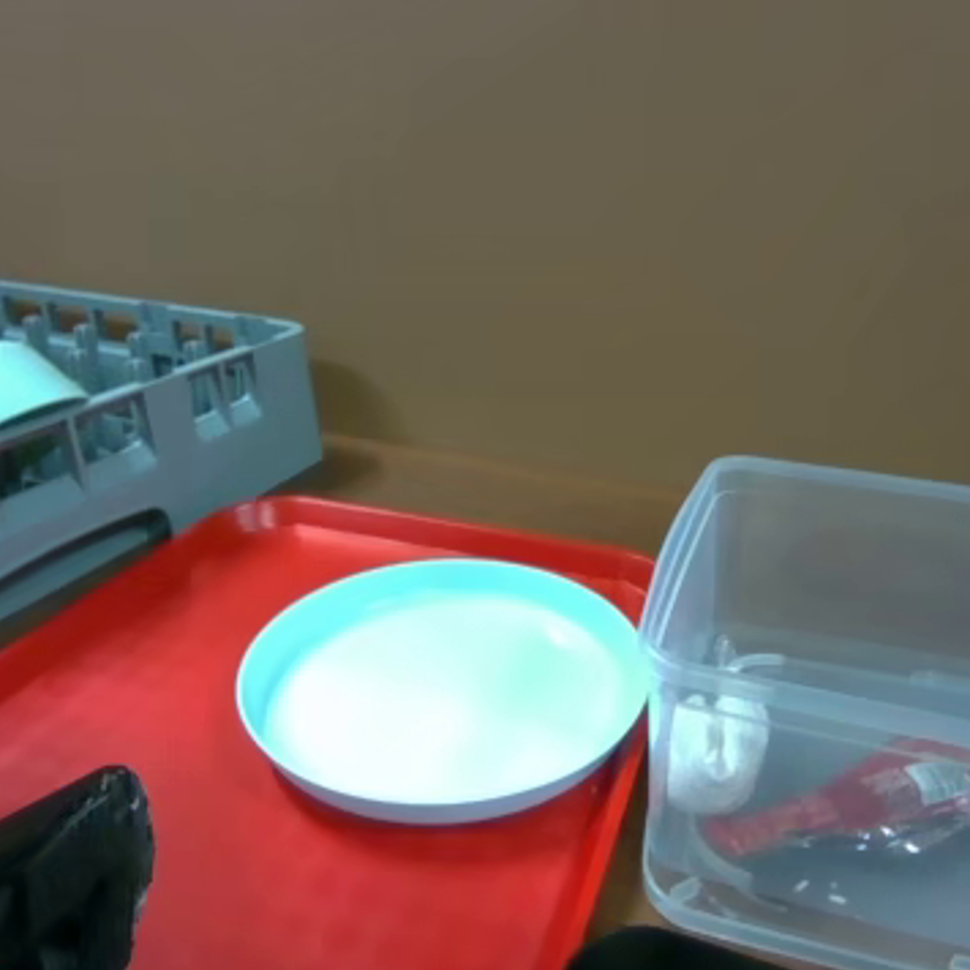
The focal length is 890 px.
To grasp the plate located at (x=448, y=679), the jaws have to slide left.
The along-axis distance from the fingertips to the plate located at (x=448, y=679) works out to 27 cm.
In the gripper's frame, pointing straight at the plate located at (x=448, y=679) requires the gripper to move down.
